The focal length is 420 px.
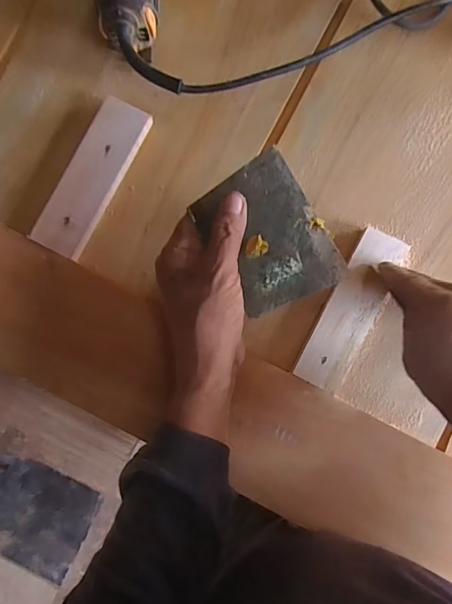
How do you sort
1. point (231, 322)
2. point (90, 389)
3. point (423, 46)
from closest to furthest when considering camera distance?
point (231, 322), point (90, 389), point (423, 46)

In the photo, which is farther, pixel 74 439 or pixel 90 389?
pixel 74 439

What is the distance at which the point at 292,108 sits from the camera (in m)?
0.421

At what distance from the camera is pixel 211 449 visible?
318mm

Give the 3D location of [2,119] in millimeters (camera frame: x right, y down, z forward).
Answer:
(-212, -171, 424)

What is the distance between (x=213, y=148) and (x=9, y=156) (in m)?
0.194

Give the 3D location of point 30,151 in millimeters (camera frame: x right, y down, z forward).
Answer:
(-185, -140, 419)

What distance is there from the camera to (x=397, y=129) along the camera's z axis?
16.15 inches

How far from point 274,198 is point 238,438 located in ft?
0.674

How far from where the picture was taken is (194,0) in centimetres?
43.8

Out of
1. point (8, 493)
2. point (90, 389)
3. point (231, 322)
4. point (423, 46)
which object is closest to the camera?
point (231, 322)

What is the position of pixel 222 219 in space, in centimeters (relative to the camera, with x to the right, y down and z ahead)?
(-0.2, -6.1, 32.6)

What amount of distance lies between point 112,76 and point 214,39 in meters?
0.104

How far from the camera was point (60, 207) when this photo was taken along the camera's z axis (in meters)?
0.398

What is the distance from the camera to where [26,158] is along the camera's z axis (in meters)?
0.418

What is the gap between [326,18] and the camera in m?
0.431

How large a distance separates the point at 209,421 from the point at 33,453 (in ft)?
3.814

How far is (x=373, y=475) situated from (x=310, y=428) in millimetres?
67

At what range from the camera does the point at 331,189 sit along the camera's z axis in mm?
403

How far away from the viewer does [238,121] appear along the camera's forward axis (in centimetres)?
41.9

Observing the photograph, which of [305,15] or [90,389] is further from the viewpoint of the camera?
[305,15]

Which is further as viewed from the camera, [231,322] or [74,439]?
[74,439]

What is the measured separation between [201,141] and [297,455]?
30.5 centimetres
